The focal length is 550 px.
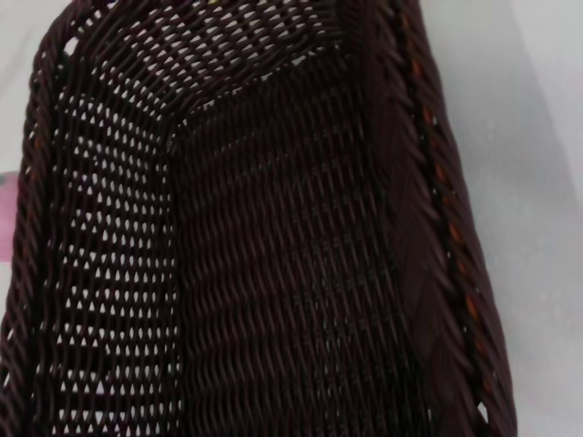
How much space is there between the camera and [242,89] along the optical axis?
35.8 cm

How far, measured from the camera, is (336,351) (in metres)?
0.284

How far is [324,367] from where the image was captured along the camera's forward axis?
28.5cm

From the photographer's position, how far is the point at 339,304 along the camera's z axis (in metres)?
0.290

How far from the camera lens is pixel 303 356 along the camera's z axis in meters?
0.291

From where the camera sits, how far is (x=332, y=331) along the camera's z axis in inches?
11.32
